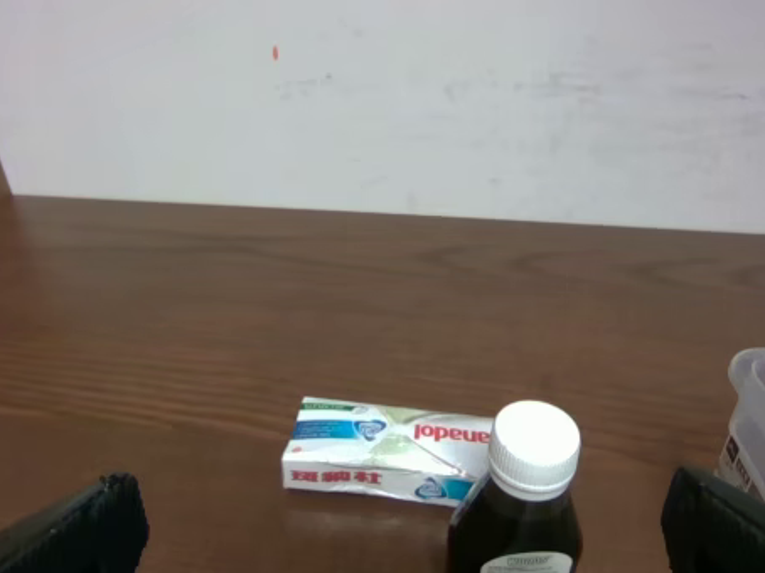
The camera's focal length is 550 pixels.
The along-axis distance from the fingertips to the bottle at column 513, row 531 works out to 6.7 centimeters.
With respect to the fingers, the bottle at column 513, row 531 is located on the right.
